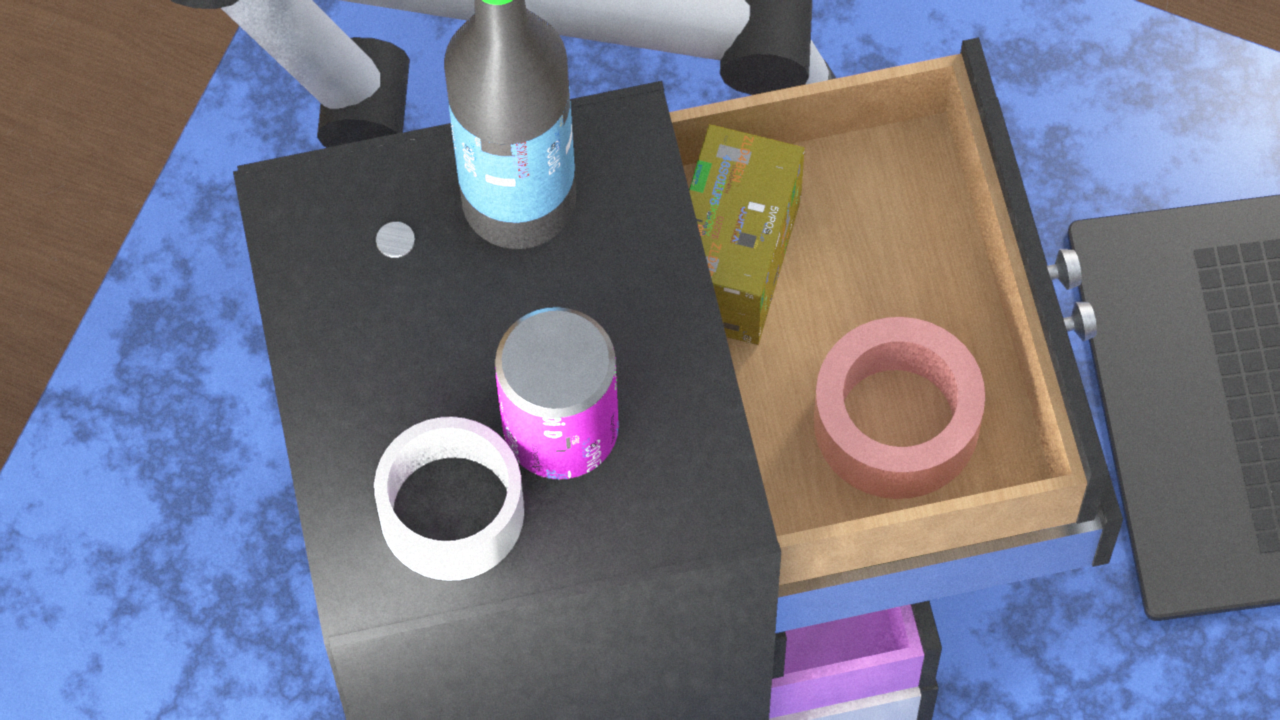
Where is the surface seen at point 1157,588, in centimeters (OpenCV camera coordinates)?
(40.0, 17.7, 268.7)

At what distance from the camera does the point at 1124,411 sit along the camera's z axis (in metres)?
2.747

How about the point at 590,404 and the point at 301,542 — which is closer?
the point at 590,404

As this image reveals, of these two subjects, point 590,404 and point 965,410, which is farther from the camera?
point 965,410

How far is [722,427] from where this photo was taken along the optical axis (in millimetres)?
2235

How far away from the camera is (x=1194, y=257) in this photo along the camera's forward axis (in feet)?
9.187

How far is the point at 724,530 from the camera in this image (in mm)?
2207

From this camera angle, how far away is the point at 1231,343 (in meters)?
2.768

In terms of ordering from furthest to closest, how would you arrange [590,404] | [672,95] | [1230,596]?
[672,95]
[1230,596]
[590,404]

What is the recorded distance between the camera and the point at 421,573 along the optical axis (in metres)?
2.196

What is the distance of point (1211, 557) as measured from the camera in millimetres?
2697

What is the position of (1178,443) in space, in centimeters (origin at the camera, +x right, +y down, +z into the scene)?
(42.4, 6.6, 273.5)

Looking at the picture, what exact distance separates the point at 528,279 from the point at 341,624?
0.265 metres

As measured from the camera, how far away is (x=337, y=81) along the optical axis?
2.604 meters

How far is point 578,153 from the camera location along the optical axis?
2.316 metres

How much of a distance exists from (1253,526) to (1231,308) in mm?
187

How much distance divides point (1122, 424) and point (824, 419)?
526 mm

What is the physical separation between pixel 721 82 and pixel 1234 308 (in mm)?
461

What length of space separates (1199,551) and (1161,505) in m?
0.047

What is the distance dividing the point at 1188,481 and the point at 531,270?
26.96 inches

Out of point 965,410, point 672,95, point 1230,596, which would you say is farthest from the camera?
point 672,95

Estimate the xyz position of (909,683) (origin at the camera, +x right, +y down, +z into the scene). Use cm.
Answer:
(19.8, 23.8, 255.2)

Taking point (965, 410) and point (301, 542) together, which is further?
point (301, 542)
